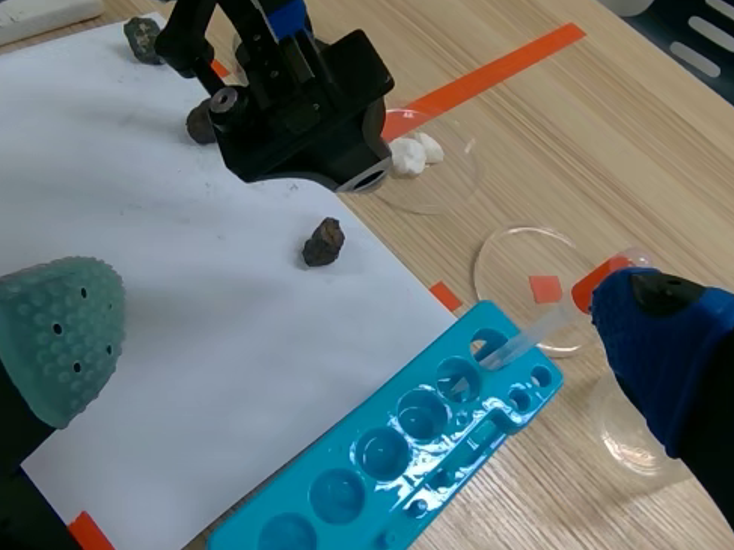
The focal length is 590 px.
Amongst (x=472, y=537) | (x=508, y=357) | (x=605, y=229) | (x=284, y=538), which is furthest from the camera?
(x=605, y=229)

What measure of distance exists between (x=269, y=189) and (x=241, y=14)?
154 mm

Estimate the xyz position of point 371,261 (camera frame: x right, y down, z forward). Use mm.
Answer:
(3, -8, 343)

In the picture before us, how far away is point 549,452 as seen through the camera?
0.303m

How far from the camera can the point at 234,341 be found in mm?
298

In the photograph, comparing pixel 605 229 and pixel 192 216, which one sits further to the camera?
pixel 605 229

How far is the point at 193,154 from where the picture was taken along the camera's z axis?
1.159 ft

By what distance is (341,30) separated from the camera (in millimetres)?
445

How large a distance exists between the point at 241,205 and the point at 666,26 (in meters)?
1.158

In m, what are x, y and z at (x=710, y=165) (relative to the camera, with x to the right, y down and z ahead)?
(0.287, -0.092, 0.468)

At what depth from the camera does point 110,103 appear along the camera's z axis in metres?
0.360

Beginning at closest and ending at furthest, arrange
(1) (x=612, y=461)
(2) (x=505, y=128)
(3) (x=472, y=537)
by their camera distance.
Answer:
(3) (x=472, y=537), (1) (x=612, y=461), (2) (x=505, y=128)

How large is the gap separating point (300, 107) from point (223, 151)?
33mm

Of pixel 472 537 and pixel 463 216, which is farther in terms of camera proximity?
pixel 463 216

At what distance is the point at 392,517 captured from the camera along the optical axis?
0.201 m

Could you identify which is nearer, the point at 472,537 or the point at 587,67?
the point at 472,537

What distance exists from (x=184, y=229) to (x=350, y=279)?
93 millimetres

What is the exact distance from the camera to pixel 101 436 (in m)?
0.262

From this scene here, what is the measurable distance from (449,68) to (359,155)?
0.848 ft

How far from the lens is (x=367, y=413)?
21.4cm

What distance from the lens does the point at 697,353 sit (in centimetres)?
8.4

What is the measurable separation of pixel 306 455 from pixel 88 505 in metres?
0.106

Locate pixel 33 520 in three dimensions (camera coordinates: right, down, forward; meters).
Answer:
(-0.129, 0.095, 0.238)
